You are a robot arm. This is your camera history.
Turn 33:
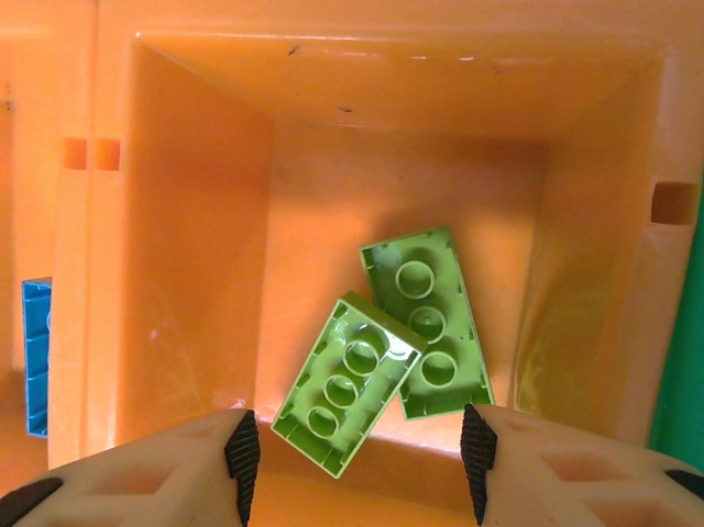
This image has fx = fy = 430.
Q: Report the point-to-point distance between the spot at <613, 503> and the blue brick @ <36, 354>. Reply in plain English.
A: Just about 19.3 cm.
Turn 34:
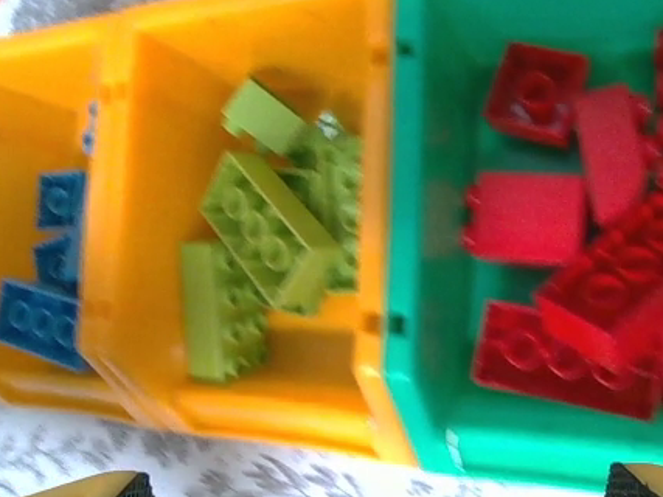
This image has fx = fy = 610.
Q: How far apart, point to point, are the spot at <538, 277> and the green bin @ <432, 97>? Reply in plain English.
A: Just about 8.5 cm.
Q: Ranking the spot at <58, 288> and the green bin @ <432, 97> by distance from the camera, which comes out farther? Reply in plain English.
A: I think the spot at <58, 288>.
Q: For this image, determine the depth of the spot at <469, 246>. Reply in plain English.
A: Close to 22.3 cm.
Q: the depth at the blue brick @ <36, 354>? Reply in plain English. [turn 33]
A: 16.6 cm from the camera.
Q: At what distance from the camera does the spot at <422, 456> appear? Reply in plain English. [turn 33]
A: That's 16.5 cm.
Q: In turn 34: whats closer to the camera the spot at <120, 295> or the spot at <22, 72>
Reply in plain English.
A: The spot at <120, 295>, it seems.
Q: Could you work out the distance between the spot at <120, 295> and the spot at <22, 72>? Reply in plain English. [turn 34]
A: 13.5 cm or so.
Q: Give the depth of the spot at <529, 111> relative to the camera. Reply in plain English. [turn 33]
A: It's about 11.1 cm away.
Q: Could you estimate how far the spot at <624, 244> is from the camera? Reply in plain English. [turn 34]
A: The depth is 20.3 cm.
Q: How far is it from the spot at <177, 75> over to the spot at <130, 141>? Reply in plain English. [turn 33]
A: Looks like 2.2 cm.
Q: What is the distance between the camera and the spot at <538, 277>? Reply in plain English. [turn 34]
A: It's roughly 23.5 cm from the lens.
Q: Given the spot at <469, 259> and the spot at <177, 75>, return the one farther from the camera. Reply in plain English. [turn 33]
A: The spot at <469, 259> is more distant.
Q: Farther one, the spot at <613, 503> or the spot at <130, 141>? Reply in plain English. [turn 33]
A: My answer is the spot at <130, 141>.
